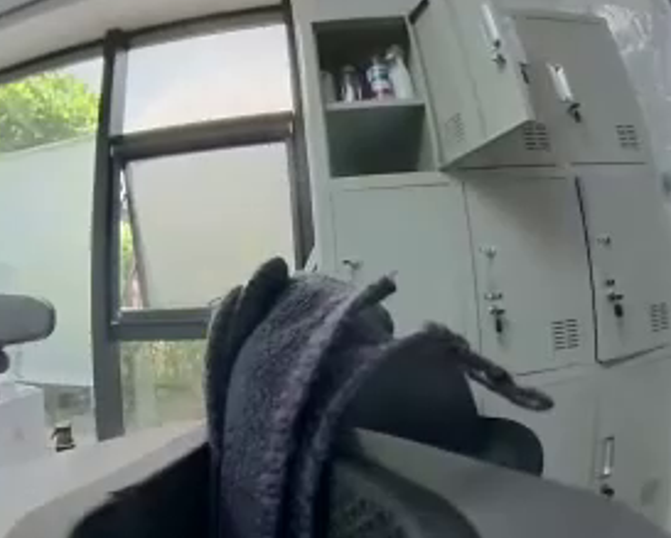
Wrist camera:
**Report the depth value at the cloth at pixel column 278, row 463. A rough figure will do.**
About 8 cm.

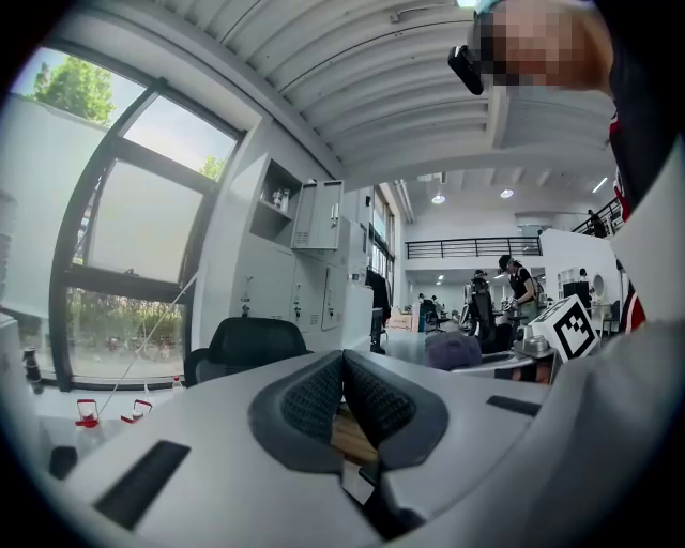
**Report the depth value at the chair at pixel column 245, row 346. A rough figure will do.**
About 51 cm.

